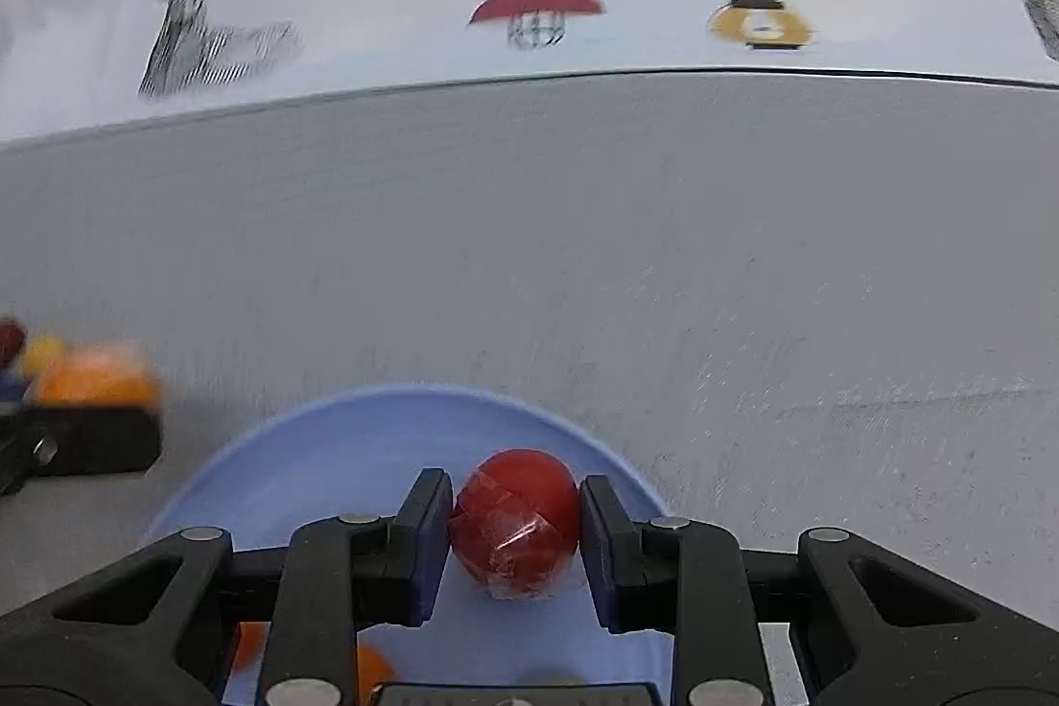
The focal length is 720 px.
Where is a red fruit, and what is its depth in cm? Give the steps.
Position in the image: (514, 529)
Endpoints: (472, 576), (563, 464)
Size in the image = sqrt((563 - 472)^2 + (576 - 464)^2) = 144 px
Real size ≈ 2.9 cm
Distance from the camera = focal length * real size / size in the image = 720 * 2.9 / 144 = 14.5 cm
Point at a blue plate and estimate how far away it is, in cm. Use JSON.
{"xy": [349, 451], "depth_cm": 25.1}
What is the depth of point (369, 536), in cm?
10.6
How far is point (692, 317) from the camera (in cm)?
28.3
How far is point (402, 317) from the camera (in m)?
0.301
